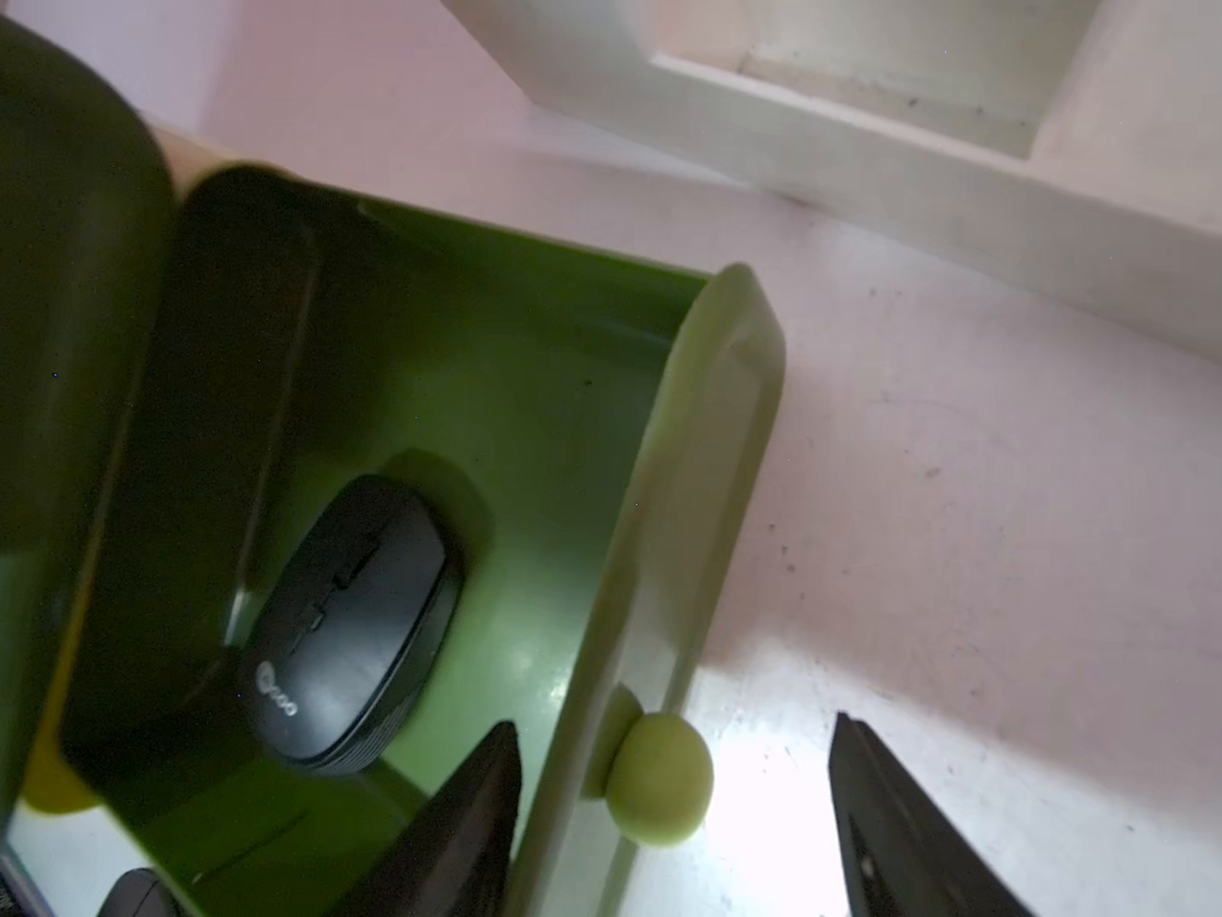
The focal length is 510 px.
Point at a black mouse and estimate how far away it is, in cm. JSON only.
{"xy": [344, 644], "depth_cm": 16.8}
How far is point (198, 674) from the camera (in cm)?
20.1
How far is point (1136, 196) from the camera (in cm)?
8.3
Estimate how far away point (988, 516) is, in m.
0.12
